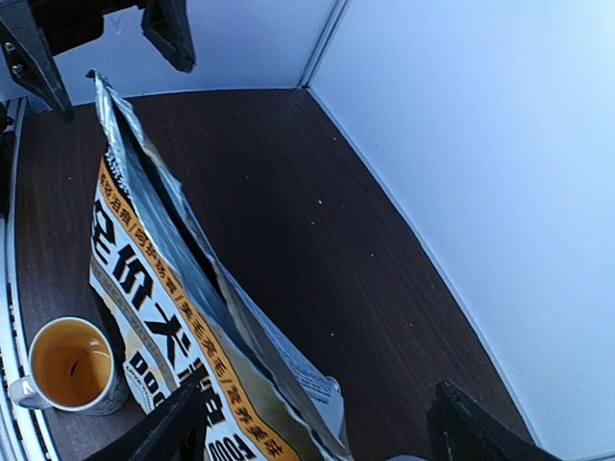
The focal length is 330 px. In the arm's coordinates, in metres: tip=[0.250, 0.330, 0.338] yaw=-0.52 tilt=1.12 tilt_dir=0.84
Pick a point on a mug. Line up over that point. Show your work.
Mug: at (75, 376)
Going straight down, the gripper lands at: (262, 418)
Offset right in the picture: about -0.178 m
Offset up in the picture: about 0.029 m
Picture right, in the arm's axes = (cos(yaw), sin(yaw)) = (cos(-0.52), sin(-0.52)) = (0.868, -0.497)
Picture up, in the arm's axes = (-sin(yaw), cos(yaw)) = (0.497, 0.868)
Move = offset right * picture right + offset up * picture up = -0.178 * (0.868, -0.497) + 0.029 * (0.497, 0.868) = (-0.140, 0.114) m
Target = tip + move = (0.250, 0.330) + (-0.140, 0.114) = (0.110, 0.444) m
Distance to move = sqrt((-0.140)^2 + 0.114^2) = 0.181 m
Lined up to begin with (within 0.02 m)? 0.181 >= 0.02, so no
